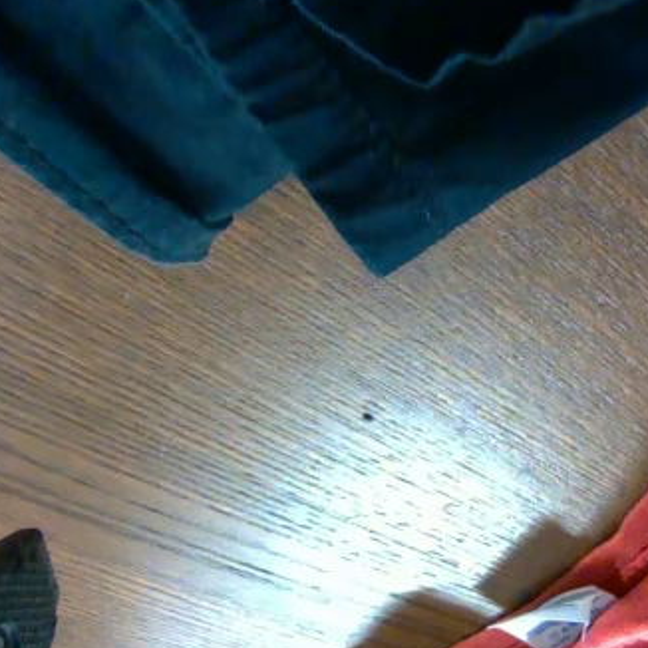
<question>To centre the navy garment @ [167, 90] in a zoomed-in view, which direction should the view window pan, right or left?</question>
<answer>left</answer>
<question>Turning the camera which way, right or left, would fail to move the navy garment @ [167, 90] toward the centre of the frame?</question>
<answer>right</answer>
